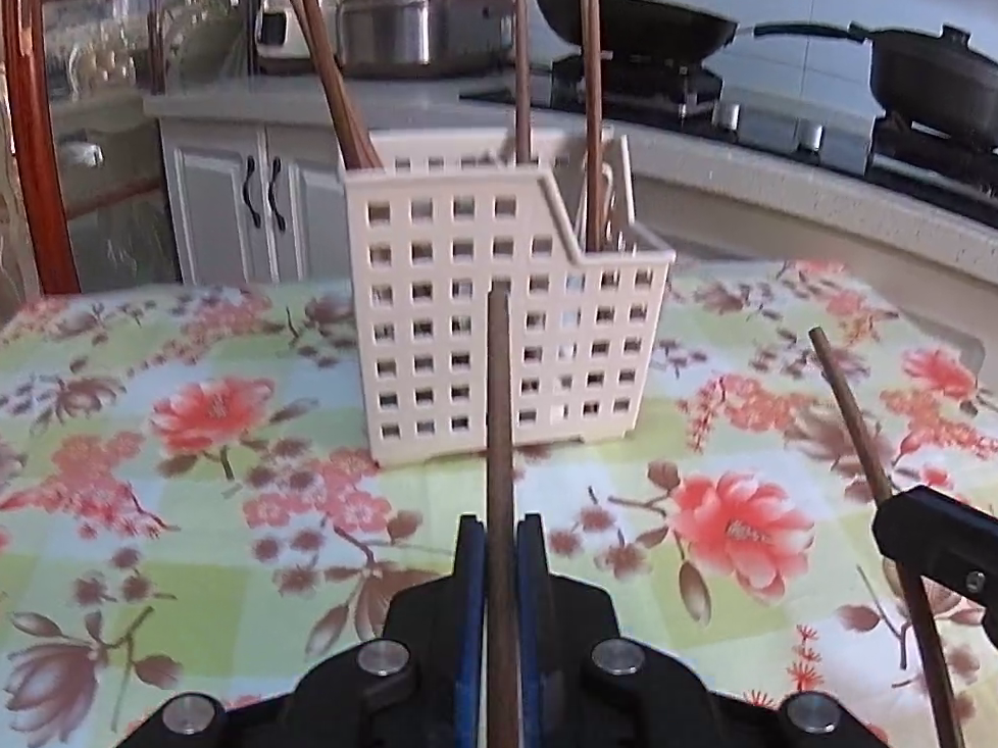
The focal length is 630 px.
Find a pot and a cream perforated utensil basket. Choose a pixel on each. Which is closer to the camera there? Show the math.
Pot: pixel (932, 81), depth ≈ 56.8 cm
Cream perforated utensil basket: pixel (450, 218), depth ≈ 24.3 cm
Comparison: 24.3 < 56.8
Closer: cream perforated utensil basket
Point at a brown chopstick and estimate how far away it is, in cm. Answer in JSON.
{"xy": [926, 629], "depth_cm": 12.7}
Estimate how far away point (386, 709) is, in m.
0.073
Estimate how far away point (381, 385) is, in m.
0.279
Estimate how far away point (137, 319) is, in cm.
42.9
